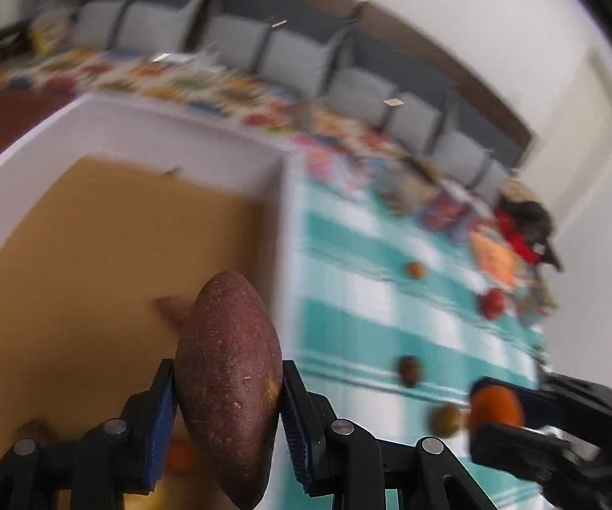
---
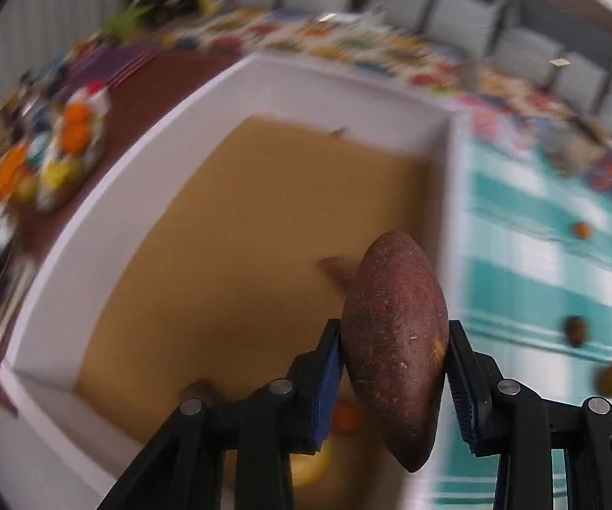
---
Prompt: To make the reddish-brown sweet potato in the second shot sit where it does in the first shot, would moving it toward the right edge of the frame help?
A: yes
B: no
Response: B

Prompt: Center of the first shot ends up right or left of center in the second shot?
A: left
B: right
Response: B

